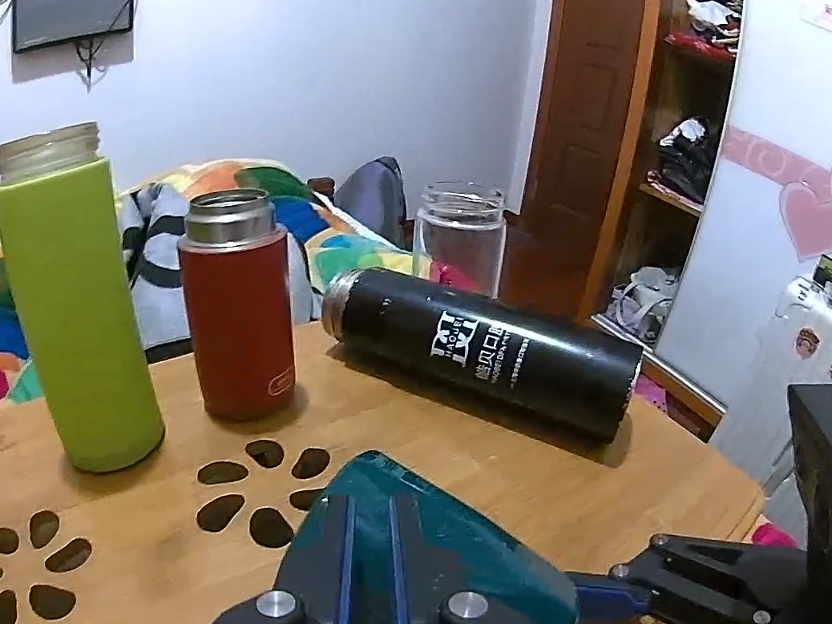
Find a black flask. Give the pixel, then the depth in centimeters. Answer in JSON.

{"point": [487, 356], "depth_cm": 28}

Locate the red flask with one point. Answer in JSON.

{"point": [239, 316]}

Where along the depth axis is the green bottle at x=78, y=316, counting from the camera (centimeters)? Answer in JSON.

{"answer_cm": 20}

